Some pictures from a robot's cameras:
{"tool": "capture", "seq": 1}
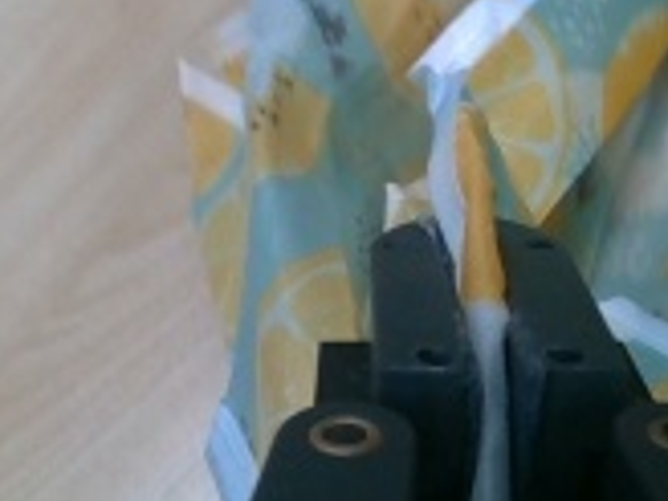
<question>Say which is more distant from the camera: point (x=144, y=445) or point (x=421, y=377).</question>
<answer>point (x=144, y=445)</answer>
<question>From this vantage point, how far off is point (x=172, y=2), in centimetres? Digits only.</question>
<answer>26.4</answer>
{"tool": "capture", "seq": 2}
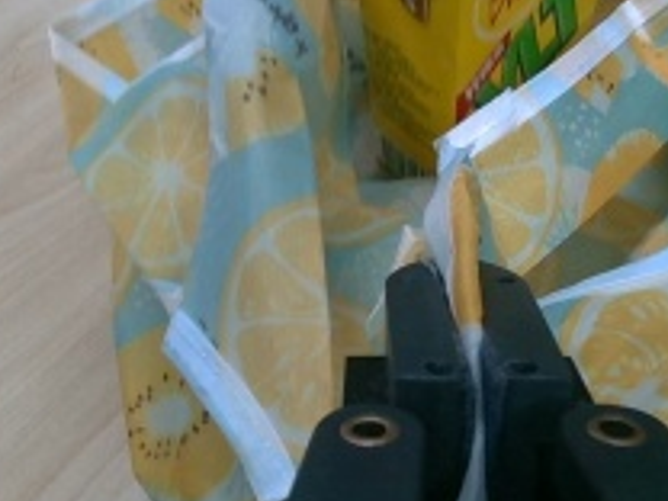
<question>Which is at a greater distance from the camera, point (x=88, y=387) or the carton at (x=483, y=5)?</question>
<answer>point (x=88, y=387)</answer>
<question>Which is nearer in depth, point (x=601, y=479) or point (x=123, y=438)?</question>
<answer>point (x=601, y=479)</answer>
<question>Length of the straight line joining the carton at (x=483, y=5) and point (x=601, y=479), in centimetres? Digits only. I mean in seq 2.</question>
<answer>14.3</answer>
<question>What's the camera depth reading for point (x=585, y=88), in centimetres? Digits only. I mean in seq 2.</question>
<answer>16.4</answer>
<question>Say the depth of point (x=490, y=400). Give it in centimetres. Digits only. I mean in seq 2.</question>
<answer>8.2</answer>
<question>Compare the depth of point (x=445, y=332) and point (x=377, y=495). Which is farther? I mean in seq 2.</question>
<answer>point (x=445, y=332)</answer>
